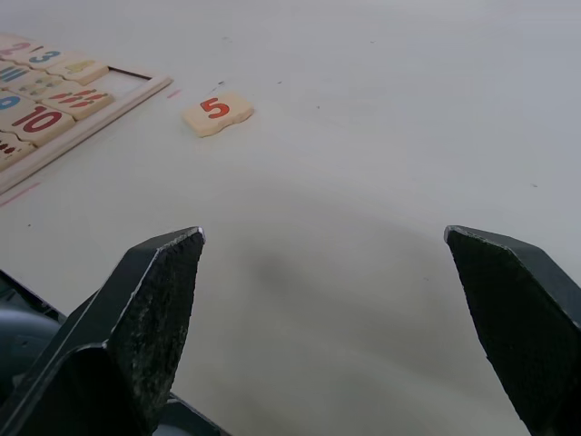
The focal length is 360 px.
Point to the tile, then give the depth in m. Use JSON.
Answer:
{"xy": [216, 113], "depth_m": 0.202}

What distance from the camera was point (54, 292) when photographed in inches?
5.20

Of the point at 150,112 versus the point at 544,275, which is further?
the point at 150,112

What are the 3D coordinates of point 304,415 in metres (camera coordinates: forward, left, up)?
(0.099, -0.004, -0.056)

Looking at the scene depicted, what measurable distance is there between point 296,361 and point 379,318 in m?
0.03

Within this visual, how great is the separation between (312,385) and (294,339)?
1.5cm

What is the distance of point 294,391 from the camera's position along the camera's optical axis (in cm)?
10.4

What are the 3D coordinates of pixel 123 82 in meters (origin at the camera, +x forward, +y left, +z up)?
(0.238, 0.113, 0.091)

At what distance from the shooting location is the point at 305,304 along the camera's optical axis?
122mm

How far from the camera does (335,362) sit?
4.24 inches

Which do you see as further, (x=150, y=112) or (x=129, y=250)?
(x=150, y=112)

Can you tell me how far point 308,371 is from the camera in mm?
107

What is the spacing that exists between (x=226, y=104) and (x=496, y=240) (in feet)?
0.55

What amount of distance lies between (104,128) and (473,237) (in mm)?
199

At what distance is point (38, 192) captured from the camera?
16.9cm

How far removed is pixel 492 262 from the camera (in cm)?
7.9

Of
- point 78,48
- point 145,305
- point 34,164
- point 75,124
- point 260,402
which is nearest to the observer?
point 145,305

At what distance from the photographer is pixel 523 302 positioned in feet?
0.22
